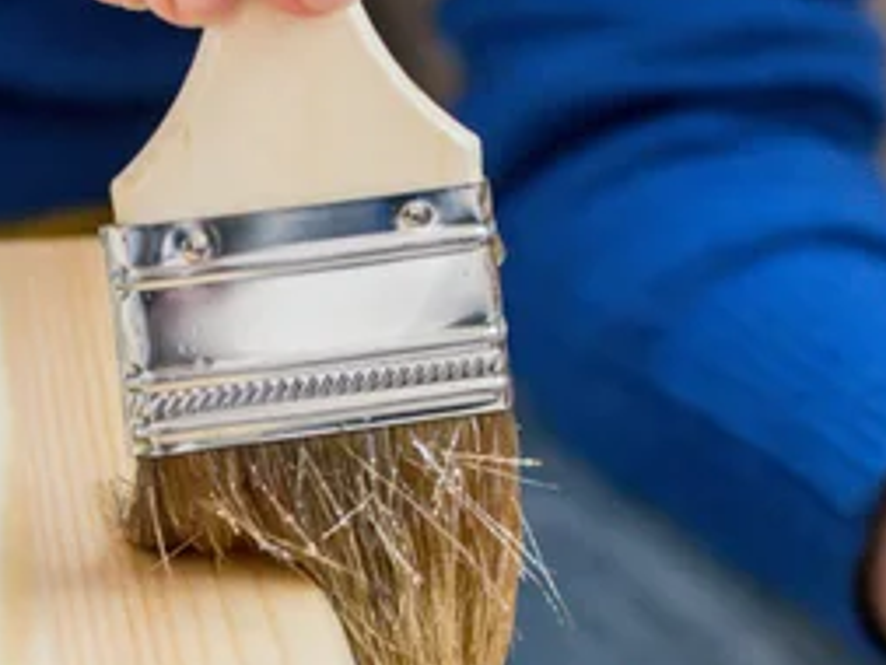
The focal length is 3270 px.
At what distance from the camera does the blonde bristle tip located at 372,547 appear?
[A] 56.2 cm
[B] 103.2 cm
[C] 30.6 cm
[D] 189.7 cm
[A] 56.2 cm

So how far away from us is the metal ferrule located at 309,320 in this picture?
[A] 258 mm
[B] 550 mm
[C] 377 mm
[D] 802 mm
[B] 550 mm

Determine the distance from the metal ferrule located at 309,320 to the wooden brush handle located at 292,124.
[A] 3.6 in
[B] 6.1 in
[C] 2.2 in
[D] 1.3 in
[D] 1.3 in

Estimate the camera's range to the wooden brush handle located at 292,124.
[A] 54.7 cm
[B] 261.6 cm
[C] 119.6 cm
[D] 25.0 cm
[A] 54.7 cm

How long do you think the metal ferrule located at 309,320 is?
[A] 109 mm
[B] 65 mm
[B] 65 mm

